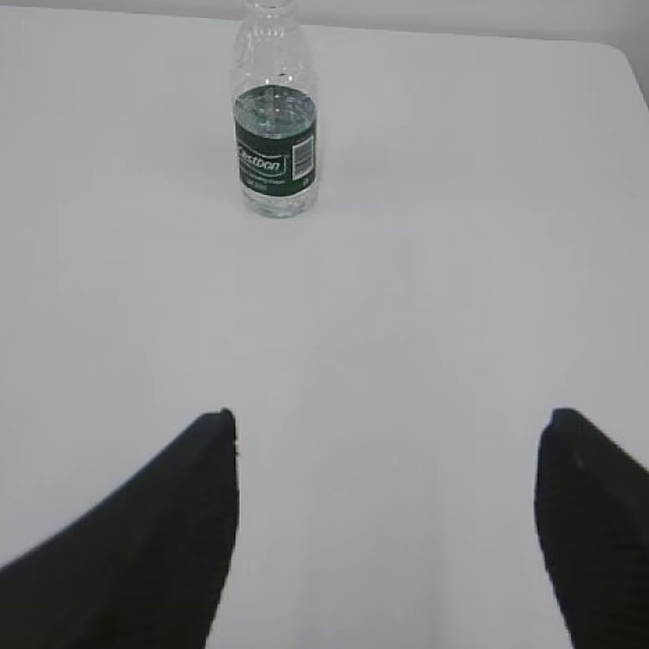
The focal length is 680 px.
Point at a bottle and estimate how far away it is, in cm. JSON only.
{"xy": [276, 113], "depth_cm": 44.3}
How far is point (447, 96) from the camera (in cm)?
64.0
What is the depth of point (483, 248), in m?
0.517
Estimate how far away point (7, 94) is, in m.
0.583
